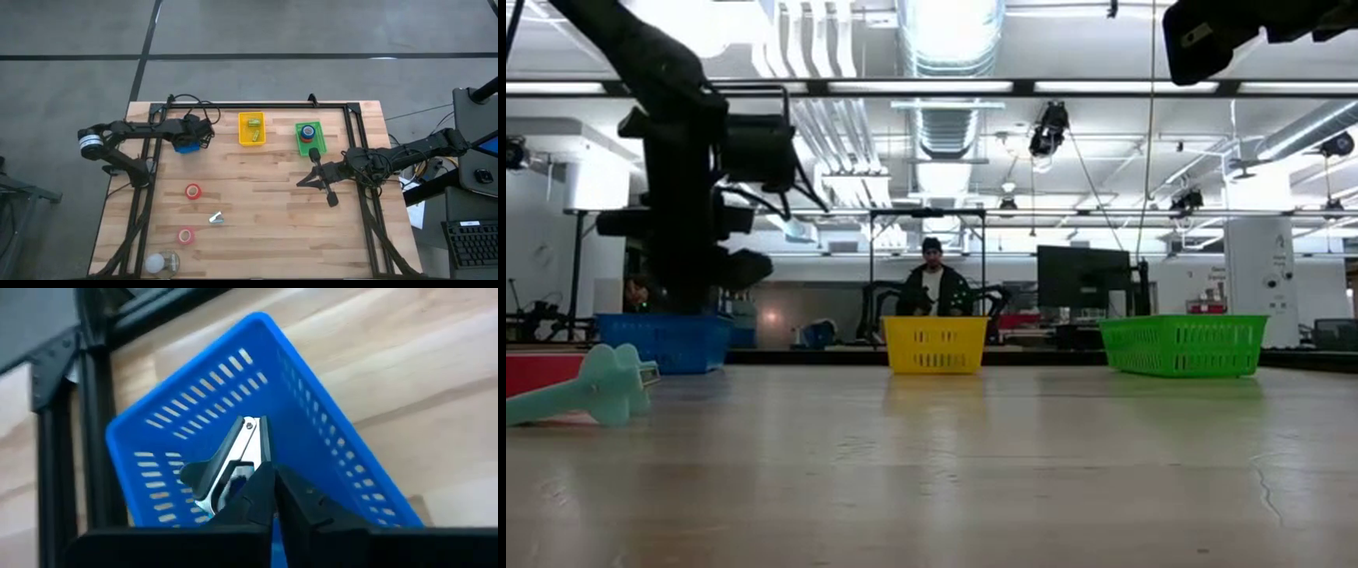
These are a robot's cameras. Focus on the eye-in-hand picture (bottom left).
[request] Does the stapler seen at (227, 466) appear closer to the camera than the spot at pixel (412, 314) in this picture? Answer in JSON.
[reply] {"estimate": true}
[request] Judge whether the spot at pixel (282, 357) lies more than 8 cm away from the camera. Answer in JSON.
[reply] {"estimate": true}
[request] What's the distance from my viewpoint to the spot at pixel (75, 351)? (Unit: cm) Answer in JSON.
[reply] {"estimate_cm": 20.8}
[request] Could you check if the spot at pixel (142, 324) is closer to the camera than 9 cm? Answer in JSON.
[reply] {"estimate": false}
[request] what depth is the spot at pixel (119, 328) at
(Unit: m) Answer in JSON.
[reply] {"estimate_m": 0.208}
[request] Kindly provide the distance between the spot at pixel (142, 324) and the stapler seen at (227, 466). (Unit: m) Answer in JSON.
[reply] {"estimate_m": 0.157}
